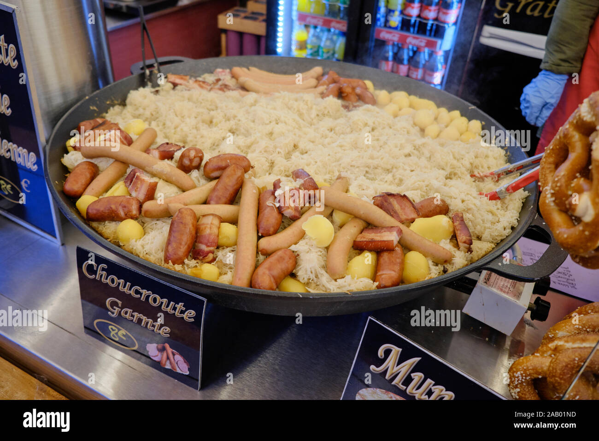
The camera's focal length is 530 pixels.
How far is the pale hot dog sausage located at <384, 221> from me, looking through this camera?
a: 0.352 meters
b: 0.090 meters
c: 0.695 meters
d: 0.178 meters
c
Please tell me the depth of the red sausage located at <180, 236> as seen from the camera.
a: 1.261 meters
b: 0.653 meters
b
The metal tongs located at <515, 182> is how far from the camera?
a: 0.706 meters
b: 0.205 meters
c: 0.467 meters
d: 0.309 meters
a
is the bacon slice located at <378, 239> further away than 0.3 meters from cam
a: No
b: Yes
b
How far from the camera would you say pixel <61, 68> is?
a: 6.957 meters
b: 1.694 meters
c: 3.432 meters
d: 0.836 meters
d
Depth to the blue latex glove, please.
a: 0.608 meters
b: 1.114 meters
b
For pixel <107, 298> and pixel <594, 233>, which is farther from the camera?
a: pixel <107, 298>
b: pixel <594, 233>
a
Tell me how far into the scene pixel <5, 307> sits, measured from the camera.
a: 1.222 meters
b: 0.743 meters
b
